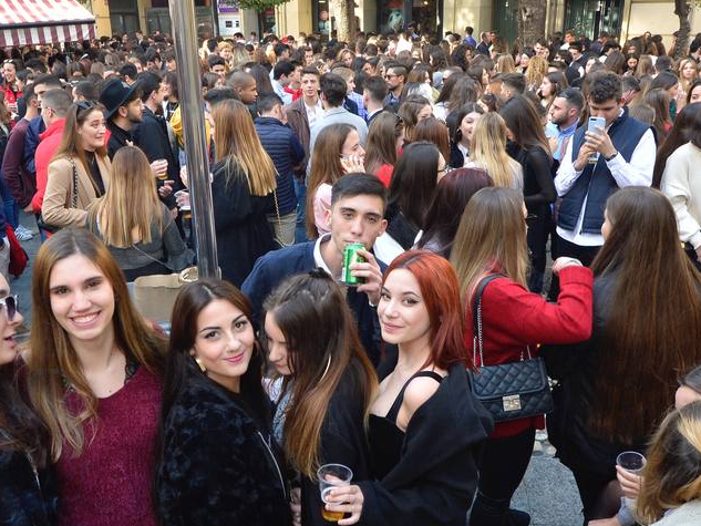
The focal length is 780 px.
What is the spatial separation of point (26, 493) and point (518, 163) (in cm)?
409

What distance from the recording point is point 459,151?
6353mm

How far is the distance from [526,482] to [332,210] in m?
1.97

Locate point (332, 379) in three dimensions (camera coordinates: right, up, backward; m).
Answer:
(-0.05, -0.35, -2.31)

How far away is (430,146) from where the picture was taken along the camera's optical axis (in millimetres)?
3948

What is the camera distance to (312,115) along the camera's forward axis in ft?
26.2

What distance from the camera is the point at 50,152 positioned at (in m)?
6.03

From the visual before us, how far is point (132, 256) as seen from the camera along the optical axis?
4.70 m

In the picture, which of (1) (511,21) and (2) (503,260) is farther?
(1) (511,21)

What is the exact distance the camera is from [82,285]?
224 centimetres

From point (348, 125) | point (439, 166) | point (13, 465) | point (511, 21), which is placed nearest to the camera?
point (13, 465)

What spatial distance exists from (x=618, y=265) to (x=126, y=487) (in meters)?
2.05

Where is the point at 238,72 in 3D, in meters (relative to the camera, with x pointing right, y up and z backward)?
(-1.20, 2.04, -8.40)

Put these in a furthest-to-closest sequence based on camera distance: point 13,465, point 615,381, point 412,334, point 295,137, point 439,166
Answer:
point 295,137 → point 439,166 → point 615,381 → point 412,334 → point 13,465

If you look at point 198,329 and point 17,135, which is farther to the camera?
point 17,135

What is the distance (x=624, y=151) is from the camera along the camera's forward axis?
17.5 feet

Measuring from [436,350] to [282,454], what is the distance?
593 mm

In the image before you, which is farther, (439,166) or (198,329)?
(439,166)

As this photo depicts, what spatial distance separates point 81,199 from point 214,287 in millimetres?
3565

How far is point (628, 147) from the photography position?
5.32 meters

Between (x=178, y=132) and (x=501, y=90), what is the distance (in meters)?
3.09

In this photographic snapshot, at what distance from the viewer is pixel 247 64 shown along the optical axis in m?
9.44

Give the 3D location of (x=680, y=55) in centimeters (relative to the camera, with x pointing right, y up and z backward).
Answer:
(636, 399, -1541)
